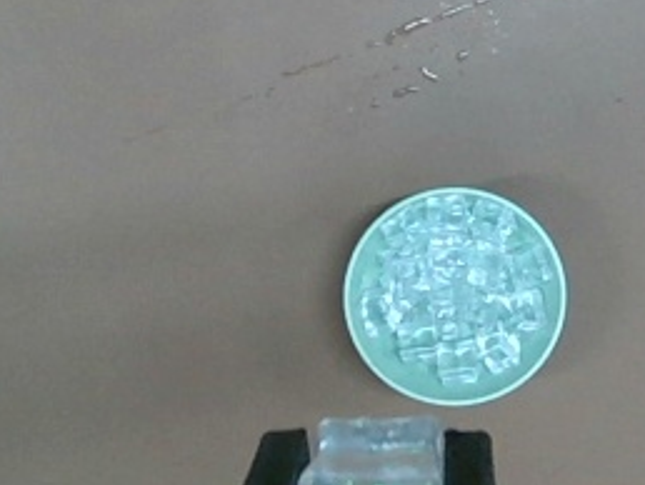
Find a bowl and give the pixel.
(373, 241)
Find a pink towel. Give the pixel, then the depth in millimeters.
I can't answer that: there isn't a pink towel in the photo.
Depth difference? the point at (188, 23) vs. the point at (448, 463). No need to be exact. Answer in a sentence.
The depth of the point at (188, 23) exceeds that of the point at (448, 463) by 477 millimetres.
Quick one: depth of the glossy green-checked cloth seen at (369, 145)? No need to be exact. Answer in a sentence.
This image doesn't seem to have a glossy green-checked cloth in it.
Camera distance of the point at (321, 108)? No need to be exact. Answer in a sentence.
As far as I can tell, the point at (321, 108) is 627 millimetres from the camera.
